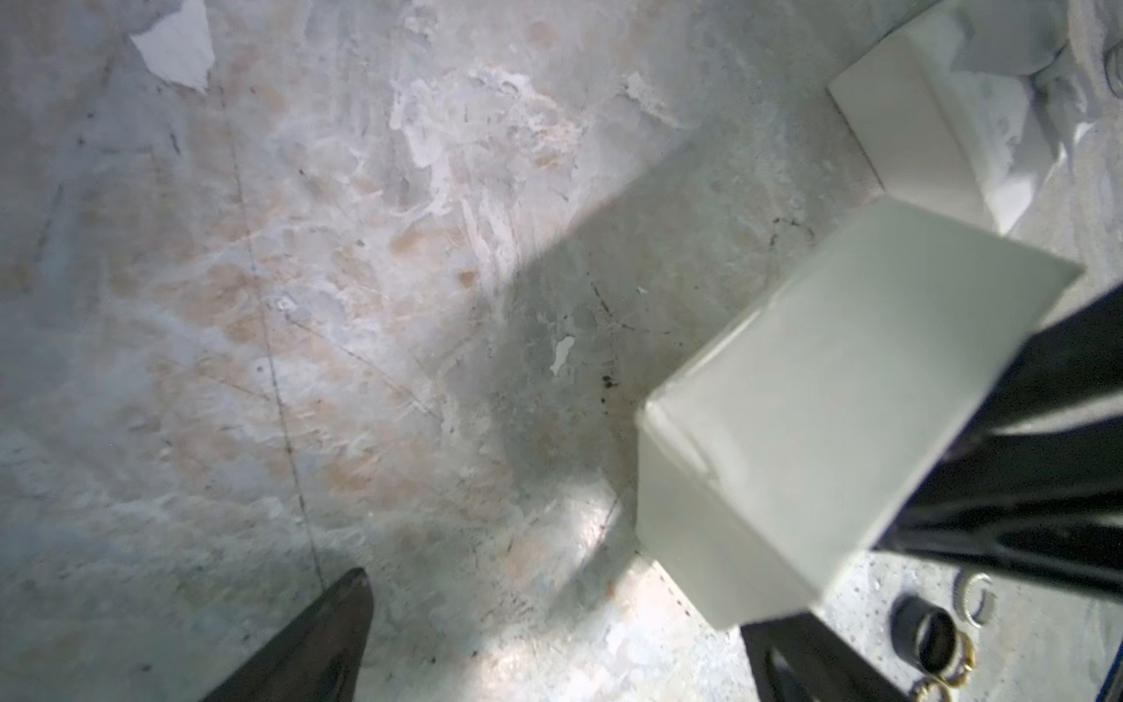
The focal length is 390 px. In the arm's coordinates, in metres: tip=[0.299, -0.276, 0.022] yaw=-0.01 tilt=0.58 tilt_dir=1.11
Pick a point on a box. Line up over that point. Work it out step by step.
Box: pixel (820, 413)
Going straight down, the gripper lands at: (540, 555)
Offset right in the picture ≈ 0.033 m
Offset up in the picture ≈ 0.040 m
Picture right, in the arm's axes = (cos(yaw), sin(yaw)) = (cos(-0.01), sin(-0.01)) = (1.000, -0.010)
Picture up, in the arm's axes = (-sin(yaw), cos(yaw)) = (0.010, 1.000)
Move = offset right × picture right + offset up × picture up = 0.033 × (1.000, -0.010) + 0.040 × (0.010, 1.000) = (0.033, 0.040) m
New position = tip + move = (0.299, -0.276) + (0.033, 0.040) = (0.332, -0.236) m
Distance to move = √(0.033² + 0.040²) = 0.052 m
Already lined up (within 0.02 m)? 0.052 ≥ 0.02, so no
